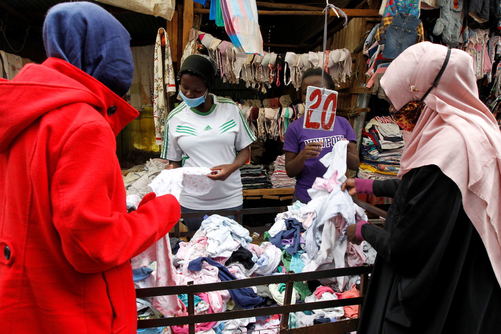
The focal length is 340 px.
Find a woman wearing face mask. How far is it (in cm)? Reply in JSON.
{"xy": [207, 139], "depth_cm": 160.4}
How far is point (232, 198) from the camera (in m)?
1.684
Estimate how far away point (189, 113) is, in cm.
164.3
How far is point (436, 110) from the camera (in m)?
1.016
